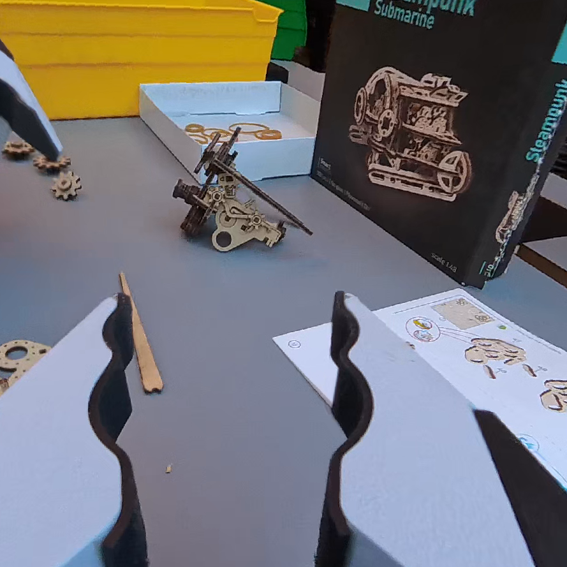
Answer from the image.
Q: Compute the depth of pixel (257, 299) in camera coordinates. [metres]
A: 0.305 meters
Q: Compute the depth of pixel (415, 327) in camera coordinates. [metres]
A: 0.300 meters
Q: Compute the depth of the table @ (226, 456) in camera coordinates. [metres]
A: 0.206 meters
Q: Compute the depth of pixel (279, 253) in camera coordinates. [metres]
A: 0.355 meters
